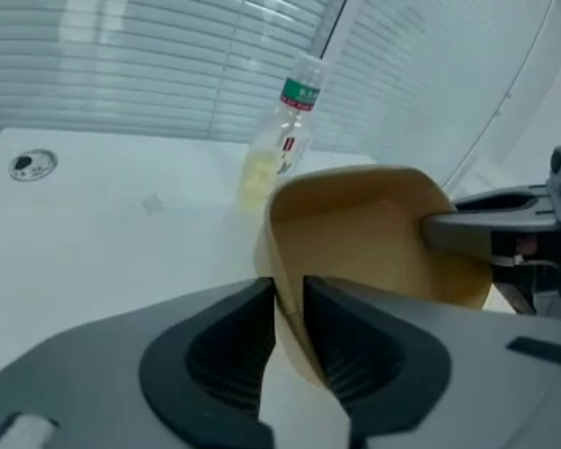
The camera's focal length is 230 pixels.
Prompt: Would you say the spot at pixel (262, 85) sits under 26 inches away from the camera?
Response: Yes

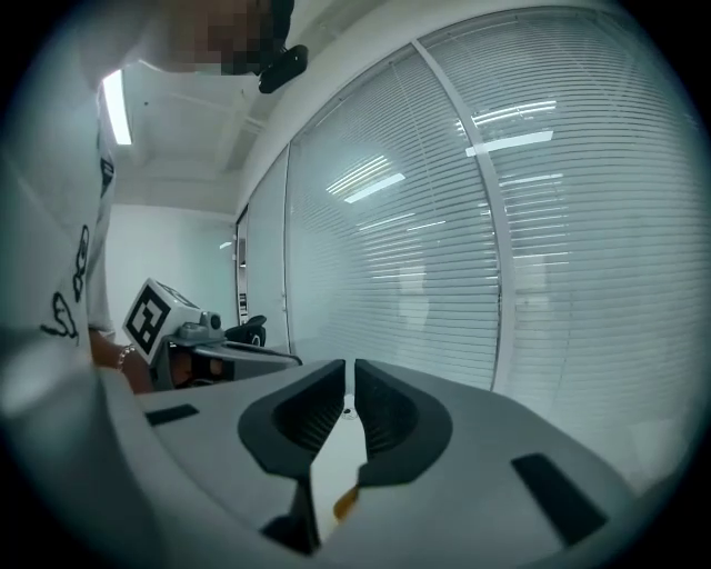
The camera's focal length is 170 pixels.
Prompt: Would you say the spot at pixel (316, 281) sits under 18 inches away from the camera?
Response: No

